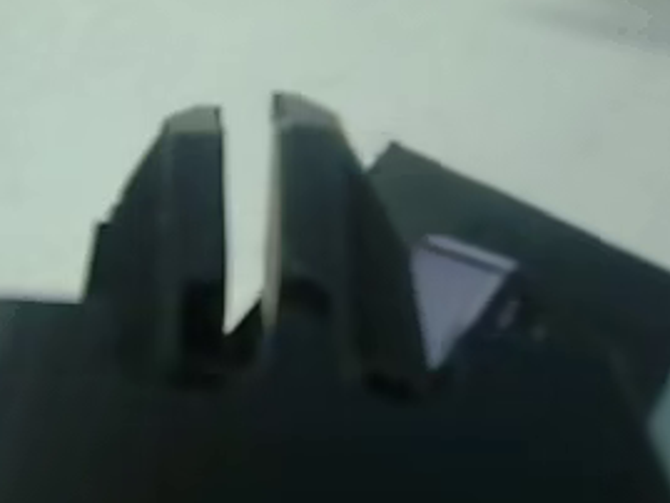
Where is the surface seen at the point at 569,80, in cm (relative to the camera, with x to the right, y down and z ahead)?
(5.3, -3.9, 17.4)

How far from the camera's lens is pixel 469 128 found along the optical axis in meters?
0.169

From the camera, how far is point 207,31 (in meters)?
0.199

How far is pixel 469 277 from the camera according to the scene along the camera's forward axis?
111 mm

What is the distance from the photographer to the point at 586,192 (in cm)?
15.6

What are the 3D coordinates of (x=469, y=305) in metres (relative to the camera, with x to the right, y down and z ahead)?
(0.019, 0.007, 0.108)

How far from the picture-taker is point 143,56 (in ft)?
0.643

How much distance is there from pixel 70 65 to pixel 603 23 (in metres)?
0.140

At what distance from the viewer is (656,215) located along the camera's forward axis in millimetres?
151

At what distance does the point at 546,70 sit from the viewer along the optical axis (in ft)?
0.581

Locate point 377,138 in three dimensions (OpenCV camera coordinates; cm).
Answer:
(1.0, -2.6, 17.0)

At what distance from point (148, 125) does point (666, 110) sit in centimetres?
11.8

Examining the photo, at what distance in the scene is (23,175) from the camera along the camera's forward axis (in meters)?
0.173

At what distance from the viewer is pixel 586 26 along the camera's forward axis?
0.185 m
